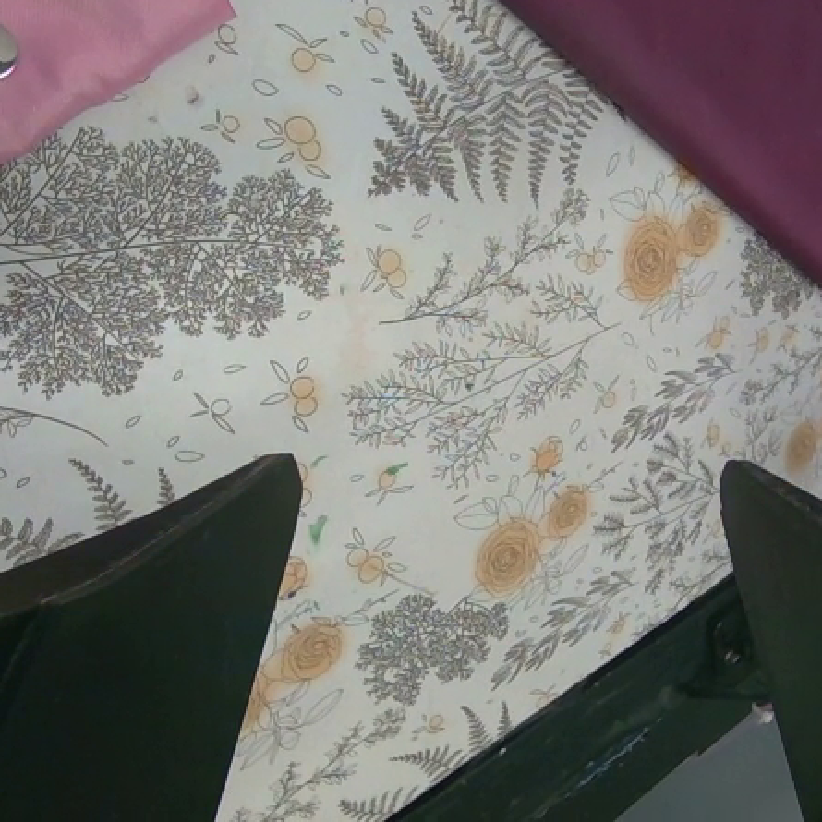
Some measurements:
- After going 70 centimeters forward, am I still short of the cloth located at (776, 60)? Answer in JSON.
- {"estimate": false}
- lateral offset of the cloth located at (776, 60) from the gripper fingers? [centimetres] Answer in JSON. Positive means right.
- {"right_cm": 14.7}
